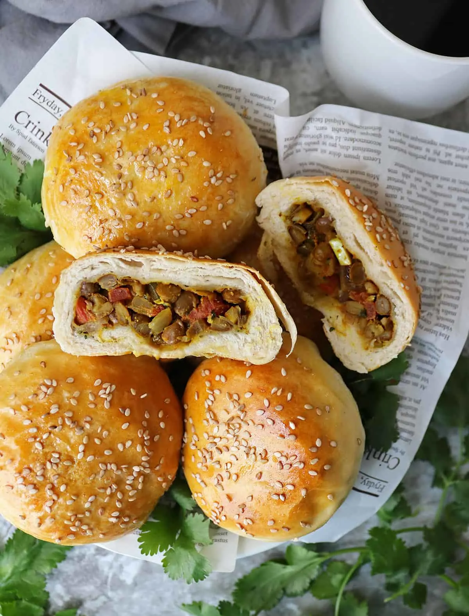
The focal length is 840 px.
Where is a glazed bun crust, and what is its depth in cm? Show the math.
Location: (153, 171)
Endpoints: (45, 175), (265, 167)
Size in the image = √((265 − 45)² + (175 − 167)²) = 220 px
Real size ≈ 9.0 cm
Depth = focal length × real size ÷ size in the image = 840 × 9.0 ÷ 220 = 34.4 cm
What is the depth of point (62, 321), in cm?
32.4
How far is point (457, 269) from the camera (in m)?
0.38
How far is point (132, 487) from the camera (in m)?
0.35
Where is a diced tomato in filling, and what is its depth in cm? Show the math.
Location: (208, 308)
Endpoints: (186, 317), (228, 304)
Size in the image = √((228 − 186)² + (317 − 304)²) = 44 px
Real size ≈ 1.7 cm
Depth = focal length × real size ÷ size in the image = 840 × 1.7 ÷ 44 = 32.5 cm
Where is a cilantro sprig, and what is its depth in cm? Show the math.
Location: (178, 535)
Endpoints: (173, 484), (188, 583)
Size in the image = √((188 − 173)² + (583 − 484)²) = 100 px
Real size ≈ 4.5 cm
Depth = focal length × real size ÷ size in the image = 840 × 4.5 ÷ 100 = 37.8 cm
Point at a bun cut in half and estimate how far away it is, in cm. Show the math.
Location: (168, 307)
Endpoints: (55, 300), (290, 316)
Size in the image = √((290 − 55)² + (316 − 300)²) = 236 px
Real size ≈ 9.2 cm
Depth = focal length × real size ÷ size in the image = 840 × 9.2 ÷ 236 = 32.7 cm
